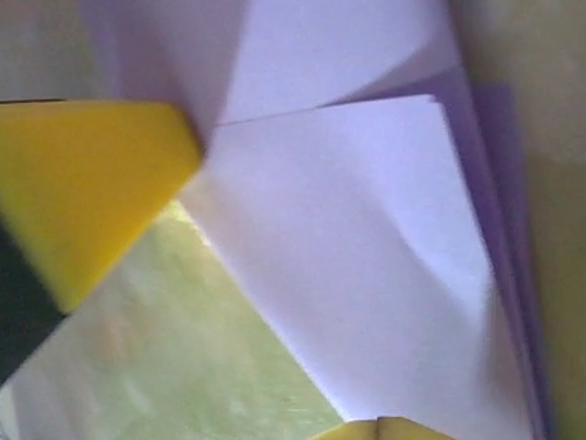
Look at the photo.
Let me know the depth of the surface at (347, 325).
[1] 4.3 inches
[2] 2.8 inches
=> 1
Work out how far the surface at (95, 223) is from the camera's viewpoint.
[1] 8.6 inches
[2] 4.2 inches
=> 2
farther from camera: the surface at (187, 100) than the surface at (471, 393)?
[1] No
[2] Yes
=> 2
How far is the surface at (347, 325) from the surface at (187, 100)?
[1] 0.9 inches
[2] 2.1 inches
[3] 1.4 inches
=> 2
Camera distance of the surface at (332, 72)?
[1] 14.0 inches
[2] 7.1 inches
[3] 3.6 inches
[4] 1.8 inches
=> 3
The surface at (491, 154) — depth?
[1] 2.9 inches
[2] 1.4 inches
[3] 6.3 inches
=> 1
